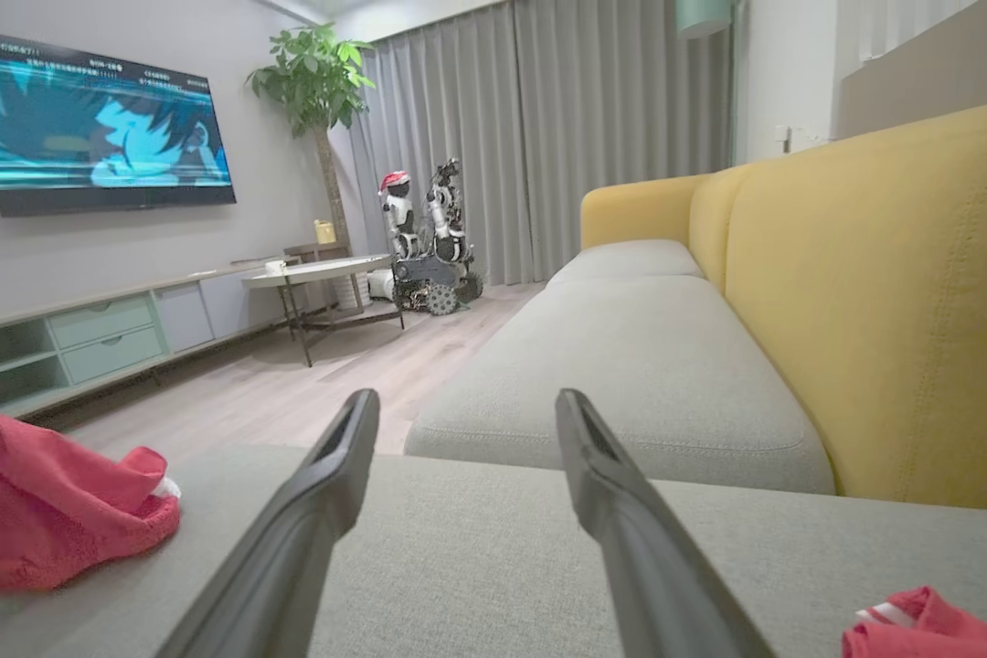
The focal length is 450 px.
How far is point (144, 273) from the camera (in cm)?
229.6
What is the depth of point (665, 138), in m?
3.013
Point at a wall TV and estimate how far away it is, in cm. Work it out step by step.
Location: (88, 118)
Opposite edges: (83, 51), (93, 211)
Apparent span = sqrt((93 - 83)^2 + (211 - 51)^2) = 160 px
True span ≈ 72.5 cm
Distance from the camera = focal length * true span / apparent span = 450 * 72.5 / 160 = 203.9 cm
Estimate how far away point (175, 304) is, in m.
2.114
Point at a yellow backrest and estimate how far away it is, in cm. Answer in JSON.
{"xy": [883, 302], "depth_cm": 44.5}
